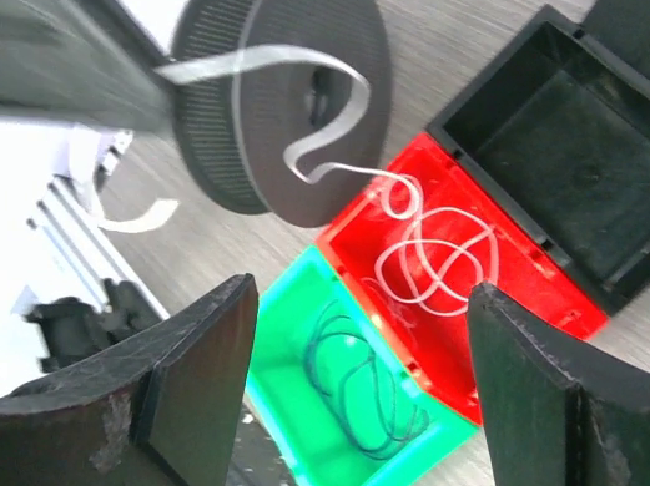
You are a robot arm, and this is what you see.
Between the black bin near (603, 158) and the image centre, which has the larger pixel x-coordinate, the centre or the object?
The object
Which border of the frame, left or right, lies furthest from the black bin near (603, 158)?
Left
